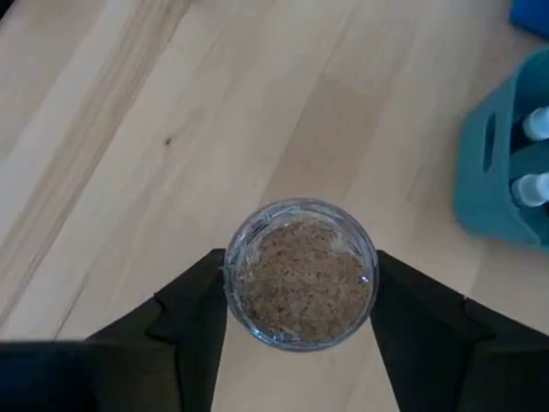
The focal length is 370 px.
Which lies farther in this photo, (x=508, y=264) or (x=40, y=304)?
(x=508, y=264)

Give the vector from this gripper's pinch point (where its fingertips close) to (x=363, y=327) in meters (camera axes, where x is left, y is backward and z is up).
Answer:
(-0.044, -0.109, -0.053)

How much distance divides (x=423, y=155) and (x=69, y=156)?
0.709ft

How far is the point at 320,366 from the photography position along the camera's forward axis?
0.21 m

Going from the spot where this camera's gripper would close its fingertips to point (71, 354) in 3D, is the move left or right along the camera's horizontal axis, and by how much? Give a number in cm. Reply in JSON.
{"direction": "left", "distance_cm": 2.7}

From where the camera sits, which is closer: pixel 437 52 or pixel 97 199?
pixel 97 199

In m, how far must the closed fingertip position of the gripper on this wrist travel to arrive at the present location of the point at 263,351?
0.12

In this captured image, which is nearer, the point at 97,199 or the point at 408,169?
the point at 97,199

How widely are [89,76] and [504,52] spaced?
0.905 feet

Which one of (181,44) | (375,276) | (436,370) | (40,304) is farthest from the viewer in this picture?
(181,44)

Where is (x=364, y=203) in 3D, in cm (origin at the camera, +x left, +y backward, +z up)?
(-5.5, -23.0, 0.2)

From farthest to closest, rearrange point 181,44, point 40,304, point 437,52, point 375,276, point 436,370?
point 437,52 → point 181,44 → point 40,304 → point 375,276 → point 436,370

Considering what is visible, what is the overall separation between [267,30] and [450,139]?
138 mm

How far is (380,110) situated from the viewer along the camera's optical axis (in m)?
0.24

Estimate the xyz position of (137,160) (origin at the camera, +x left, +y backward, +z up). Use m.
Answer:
(0.080, -0.215, 0.027)

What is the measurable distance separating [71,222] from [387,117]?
20.1cm

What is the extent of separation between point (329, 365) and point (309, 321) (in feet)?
0.48

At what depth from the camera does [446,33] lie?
0.839 ft

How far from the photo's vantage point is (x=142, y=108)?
8.68 inches

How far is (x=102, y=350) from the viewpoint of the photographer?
39mm

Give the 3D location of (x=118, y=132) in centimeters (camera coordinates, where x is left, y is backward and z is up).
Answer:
(9.2, -21.6, 4.4)

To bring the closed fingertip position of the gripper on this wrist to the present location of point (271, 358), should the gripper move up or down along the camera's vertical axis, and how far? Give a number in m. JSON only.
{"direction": "down", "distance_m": 0.068}

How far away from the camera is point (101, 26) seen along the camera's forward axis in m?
0.23

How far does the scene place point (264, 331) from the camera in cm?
8.6

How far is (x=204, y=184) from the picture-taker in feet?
0.72

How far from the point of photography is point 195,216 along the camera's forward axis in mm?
215

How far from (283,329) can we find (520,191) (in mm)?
188
